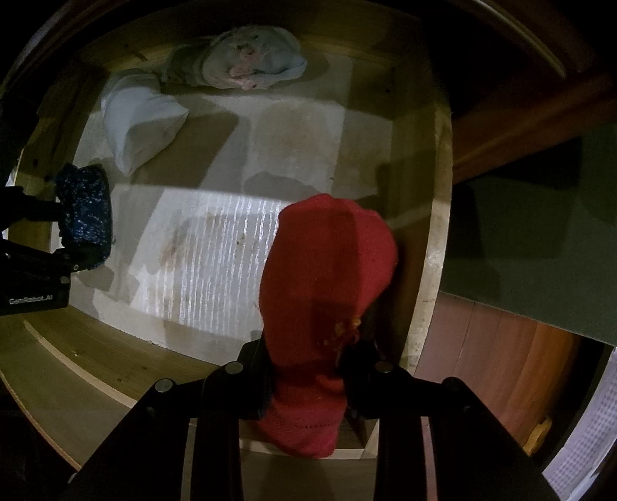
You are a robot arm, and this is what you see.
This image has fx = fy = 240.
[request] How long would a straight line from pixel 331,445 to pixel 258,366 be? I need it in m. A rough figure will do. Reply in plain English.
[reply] approx 0.06 m
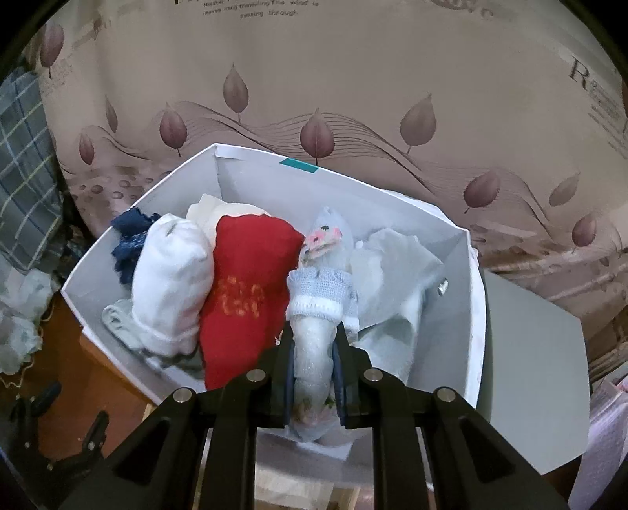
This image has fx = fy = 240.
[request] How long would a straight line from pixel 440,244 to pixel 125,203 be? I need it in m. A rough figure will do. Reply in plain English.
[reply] approx 0.66 m
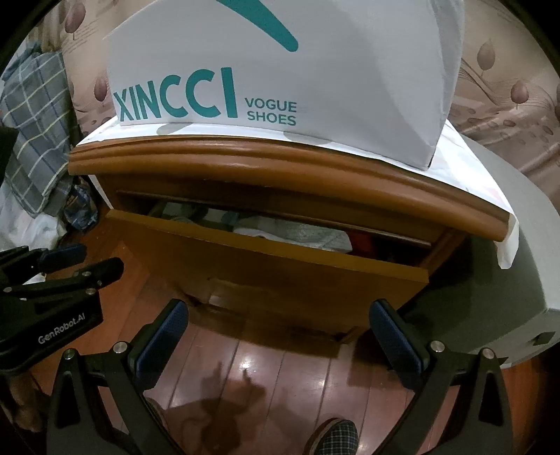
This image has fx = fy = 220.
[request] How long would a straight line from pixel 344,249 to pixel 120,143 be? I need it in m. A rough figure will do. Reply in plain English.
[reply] approx 0.26 m
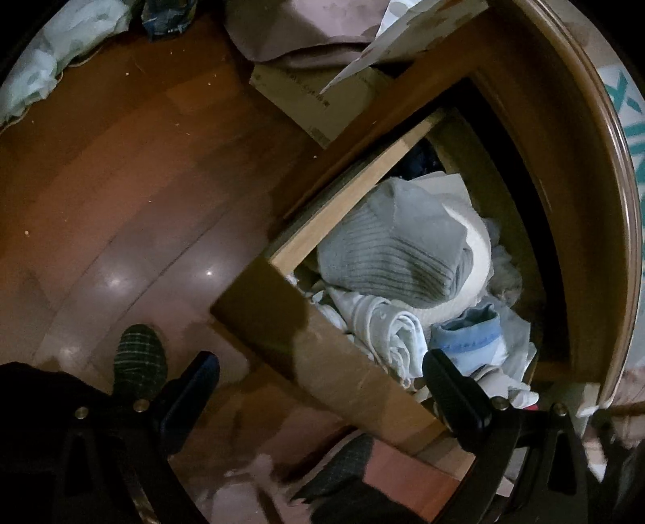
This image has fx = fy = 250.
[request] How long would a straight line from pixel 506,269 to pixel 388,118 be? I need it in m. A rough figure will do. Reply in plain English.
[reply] approx 0.25 m
